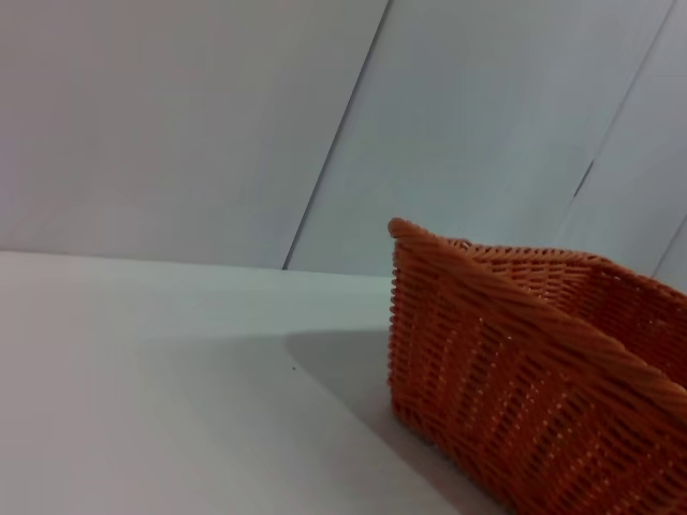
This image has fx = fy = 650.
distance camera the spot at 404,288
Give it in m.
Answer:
I'd say 0.355 metres.
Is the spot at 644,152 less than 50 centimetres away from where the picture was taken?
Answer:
No.
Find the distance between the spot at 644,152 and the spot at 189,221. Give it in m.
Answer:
approx 0.596 metres
